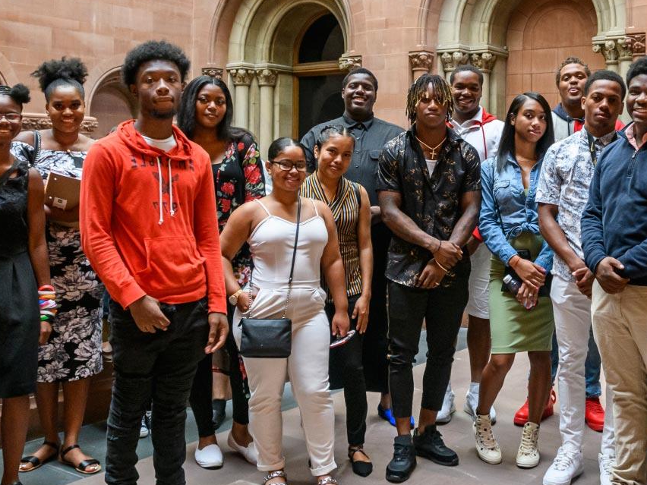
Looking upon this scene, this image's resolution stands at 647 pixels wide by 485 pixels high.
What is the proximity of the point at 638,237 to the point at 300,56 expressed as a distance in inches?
460

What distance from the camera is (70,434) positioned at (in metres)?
3.98

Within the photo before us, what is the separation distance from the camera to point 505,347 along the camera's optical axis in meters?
3.63

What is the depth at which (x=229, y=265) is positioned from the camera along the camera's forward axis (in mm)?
3459

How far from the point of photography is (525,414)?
14.2 ft

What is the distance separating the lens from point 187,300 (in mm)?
2951

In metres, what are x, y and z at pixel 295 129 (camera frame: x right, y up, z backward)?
(-0.42, 1.87, -13.91)

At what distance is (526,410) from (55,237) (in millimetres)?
2456

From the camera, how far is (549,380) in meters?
3.74

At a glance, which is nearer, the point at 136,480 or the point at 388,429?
the point at 136,480

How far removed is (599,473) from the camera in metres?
3.46

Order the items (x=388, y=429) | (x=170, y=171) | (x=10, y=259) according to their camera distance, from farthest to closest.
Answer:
1. (x=388, y=429)
2. (x=10, y=259)
3. (x=170, y=171)

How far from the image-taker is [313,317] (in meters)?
3.45

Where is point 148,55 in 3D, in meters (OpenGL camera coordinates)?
(-0.59, 0.64, -2.95)

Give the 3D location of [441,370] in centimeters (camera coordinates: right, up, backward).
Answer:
(55, -59, -375)

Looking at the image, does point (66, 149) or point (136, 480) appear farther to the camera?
point (66, 149)

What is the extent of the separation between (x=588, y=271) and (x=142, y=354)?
167 centimetres

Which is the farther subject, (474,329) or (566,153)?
(474,329)

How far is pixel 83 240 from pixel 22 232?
832 mm

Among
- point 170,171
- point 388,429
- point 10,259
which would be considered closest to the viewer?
point 170,171

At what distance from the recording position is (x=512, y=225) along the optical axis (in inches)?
147

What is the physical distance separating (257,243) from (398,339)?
815mm

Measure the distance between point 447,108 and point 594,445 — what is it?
71.2 inches
